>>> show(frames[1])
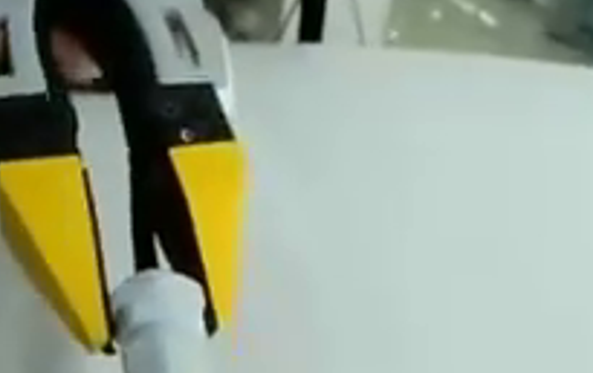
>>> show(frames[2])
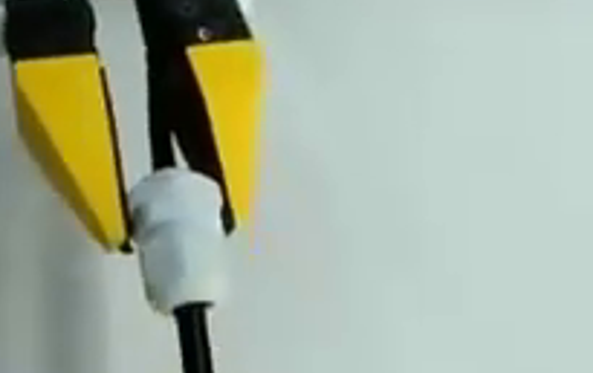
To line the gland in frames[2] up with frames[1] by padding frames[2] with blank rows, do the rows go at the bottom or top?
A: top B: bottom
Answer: A
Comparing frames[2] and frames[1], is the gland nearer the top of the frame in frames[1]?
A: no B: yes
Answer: A
